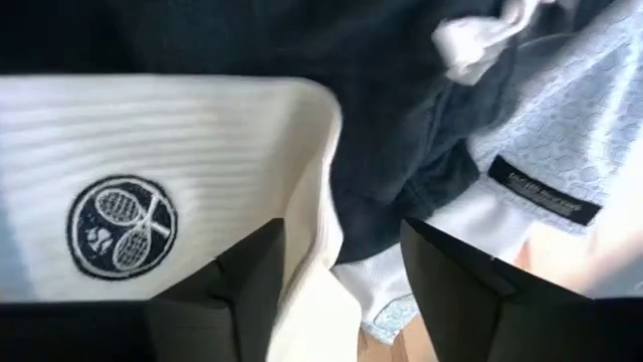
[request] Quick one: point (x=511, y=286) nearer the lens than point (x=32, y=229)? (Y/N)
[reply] Y
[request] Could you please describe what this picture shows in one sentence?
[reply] A close-up, slightly blurry view shows two dark gripper fingers over a pile of fabric items, including a cream ribbed one with a round tennis-racket badge, a dark one and a pale patterned one with a small rectangular label.
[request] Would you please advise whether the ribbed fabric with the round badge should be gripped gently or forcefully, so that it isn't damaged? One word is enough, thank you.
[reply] Gently
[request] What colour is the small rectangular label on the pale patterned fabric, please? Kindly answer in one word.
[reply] Black
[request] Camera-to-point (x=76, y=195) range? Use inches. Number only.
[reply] 4.2
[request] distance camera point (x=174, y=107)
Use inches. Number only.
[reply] 4.3
